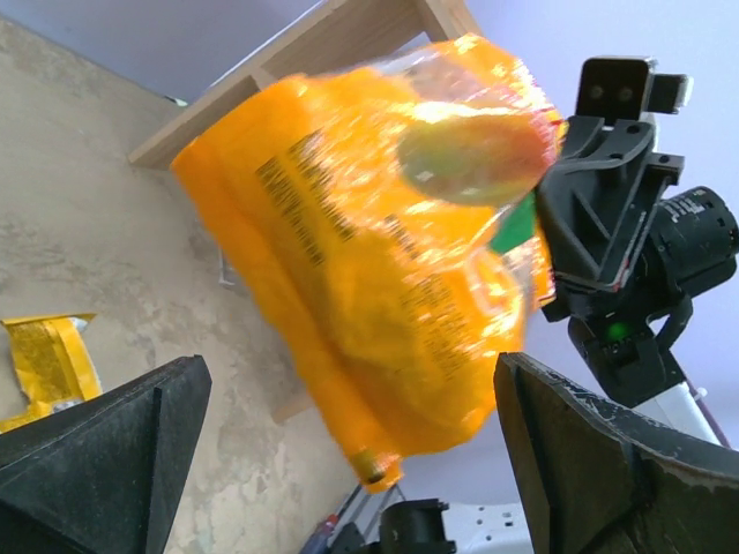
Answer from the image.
Prompt: How far forward is the yellow packet at column 52, row 362, measured from the fingertips along where the gripper points?
Response: 4.6 inches.

Prompt: right shift needed to reach the yellow packet at column 52, row 362? Reply YES or NO.
Response: NO.

